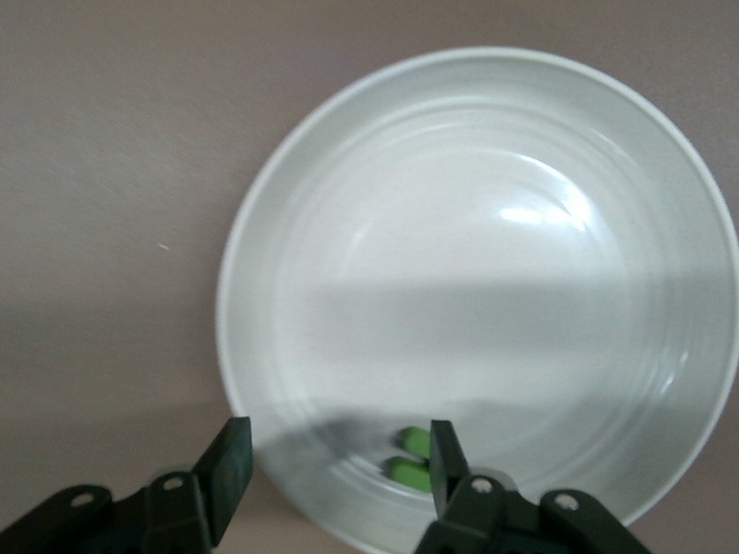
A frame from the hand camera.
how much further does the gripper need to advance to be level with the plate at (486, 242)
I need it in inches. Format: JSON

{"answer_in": 1.1}

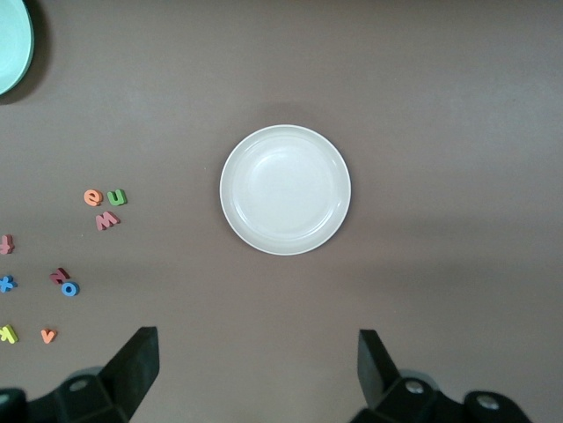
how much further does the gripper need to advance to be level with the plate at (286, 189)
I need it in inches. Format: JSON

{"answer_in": 15.0}

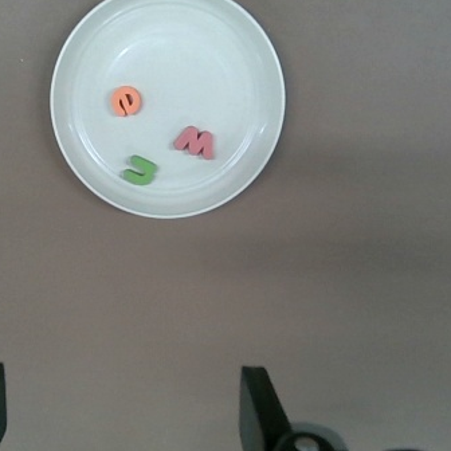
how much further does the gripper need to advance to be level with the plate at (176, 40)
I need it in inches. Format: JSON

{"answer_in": 11.8}

